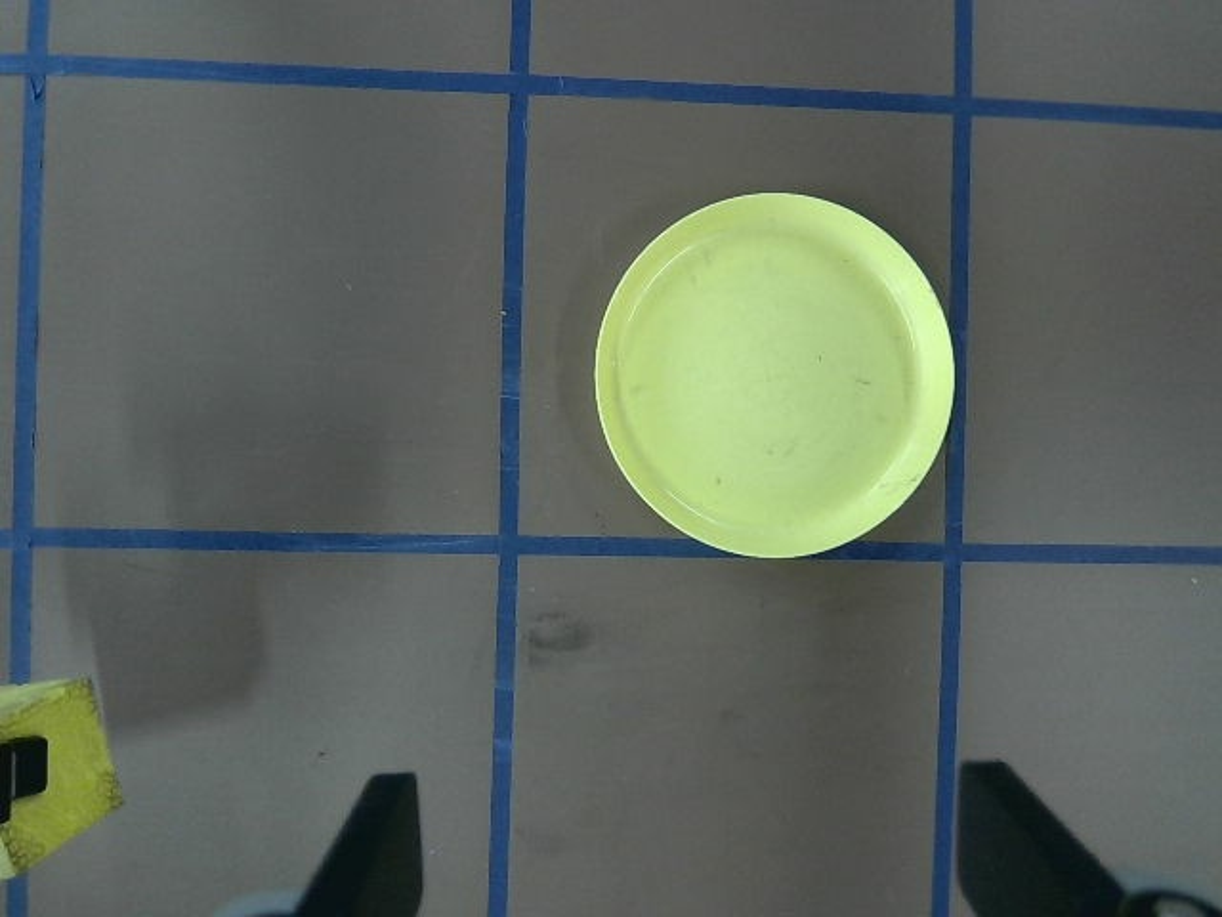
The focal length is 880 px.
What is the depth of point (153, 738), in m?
0.45
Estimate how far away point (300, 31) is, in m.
0.45
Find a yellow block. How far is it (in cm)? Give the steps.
Location: (58, 711)
Endpoints: (61, 681), (61, 845)
Apparent size = 845 − 681 = 164 px
Physical size ≈ 6.4 cm
Distance from the camera = focal length × physical size / apparent size = 880 × 6.4 / 164 = 34.3 cm
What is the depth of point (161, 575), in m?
0.45
